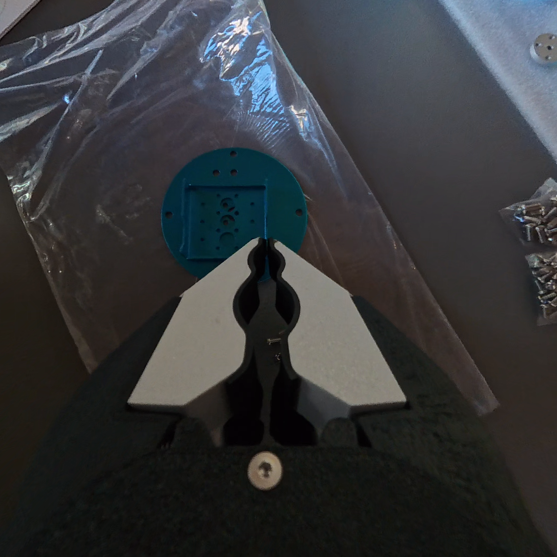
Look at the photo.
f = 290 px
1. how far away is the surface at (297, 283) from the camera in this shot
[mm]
102 millimeters
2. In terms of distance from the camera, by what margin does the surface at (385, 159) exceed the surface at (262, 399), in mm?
23 millimeters
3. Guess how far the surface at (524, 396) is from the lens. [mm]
156 millimeters
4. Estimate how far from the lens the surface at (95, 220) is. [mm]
154 millimeters
